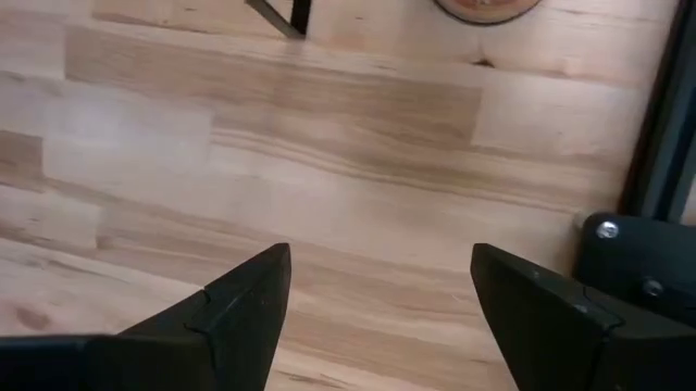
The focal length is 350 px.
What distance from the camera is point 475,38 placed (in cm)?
20.7

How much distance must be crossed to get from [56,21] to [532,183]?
1.132 ft

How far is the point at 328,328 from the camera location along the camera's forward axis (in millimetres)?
251

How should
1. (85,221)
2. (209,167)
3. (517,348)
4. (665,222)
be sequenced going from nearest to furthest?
(517,348) < (665,222) < (209,167) < (85,221)

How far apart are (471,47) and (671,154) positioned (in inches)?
4.76

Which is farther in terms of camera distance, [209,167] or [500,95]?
[209,167]

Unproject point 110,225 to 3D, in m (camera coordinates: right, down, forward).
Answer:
(-0.187, 0.022, 0.268)

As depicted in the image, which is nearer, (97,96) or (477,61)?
(477,61)

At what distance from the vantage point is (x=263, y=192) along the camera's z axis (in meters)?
0.244

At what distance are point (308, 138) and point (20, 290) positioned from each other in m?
0.282

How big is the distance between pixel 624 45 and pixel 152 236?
1.086 feet

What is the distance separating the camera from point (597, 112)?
203 millimetres

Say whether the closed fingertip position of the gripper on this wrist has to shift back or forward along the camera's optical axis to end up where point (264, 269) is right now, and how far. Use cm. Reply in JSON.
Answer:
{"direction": "back", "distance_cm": 2.5}

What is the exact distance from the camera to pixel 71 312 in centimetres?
28.7

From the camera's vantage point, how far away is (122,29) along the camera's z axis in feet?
0.797

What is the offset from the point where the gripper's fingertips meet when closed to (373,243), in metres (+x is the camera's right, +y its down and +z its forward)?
(0.003, 0.013, 0.127)

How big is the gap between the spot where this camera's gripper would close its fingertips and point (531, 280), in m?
0.043

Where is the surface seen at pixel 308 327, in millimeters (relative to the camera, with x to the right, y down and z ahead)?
(-33, 94, 253)

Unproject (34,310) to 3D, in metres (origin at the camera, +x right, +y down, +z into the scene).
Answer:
(-0.269, 0.096, 0.293)

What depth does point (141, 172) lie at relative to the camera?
10.12 inches

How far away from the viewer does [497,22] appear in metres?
0.203

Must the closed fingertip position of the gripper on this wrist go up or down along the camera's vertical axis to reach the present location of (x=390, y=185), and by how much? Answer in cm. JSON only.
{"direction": "up", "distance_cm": 2.6}

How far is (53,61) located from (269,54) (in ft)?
0.548

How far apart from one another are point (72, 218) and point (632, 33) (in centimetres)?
39.9

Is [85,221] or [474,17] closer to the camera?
[474,17]

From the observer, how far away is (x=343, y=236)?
23.9cm

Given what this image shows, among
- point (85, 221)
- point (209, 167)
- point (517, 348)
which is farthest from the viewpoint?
point (85, 221)
